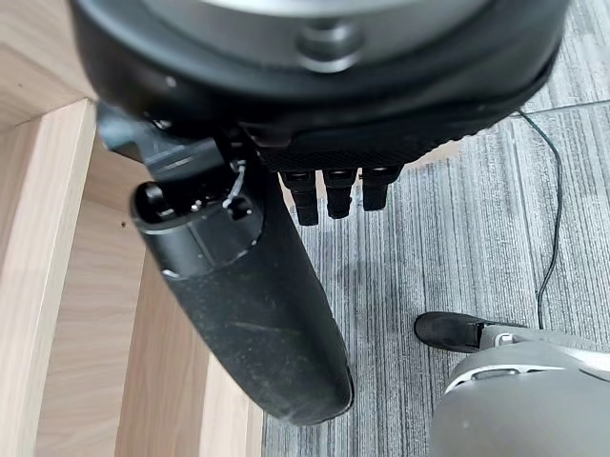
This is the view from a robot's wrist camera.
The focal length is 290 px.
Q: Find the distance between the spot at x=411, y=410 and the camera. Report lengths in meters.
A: about 0.531 m
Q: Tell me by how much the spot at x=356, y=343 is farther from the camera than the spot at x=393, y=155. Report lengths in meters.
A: about 0.521 m
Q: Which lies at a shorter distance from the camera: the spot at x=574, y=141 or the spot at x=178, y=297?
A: the spot at x=178, y=297
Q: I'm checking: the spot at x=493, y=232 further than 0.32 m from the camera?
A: yep
